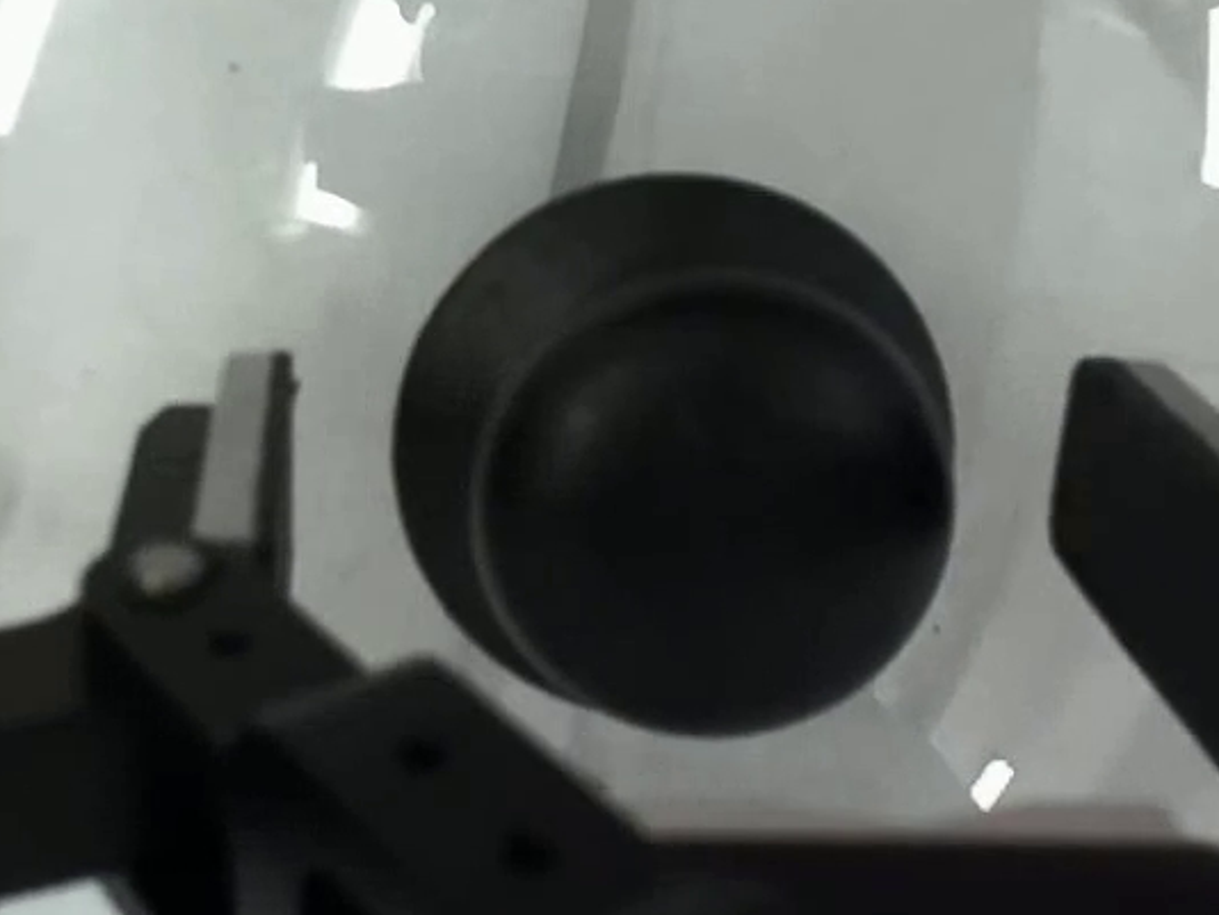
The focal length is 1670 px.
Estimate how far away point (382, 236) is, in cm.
20.7
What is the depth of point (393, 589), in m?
0.212
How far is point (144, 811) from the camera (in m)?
0.119
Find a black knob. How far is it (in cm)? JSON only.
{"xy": [669, 432], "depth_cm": 16.2}
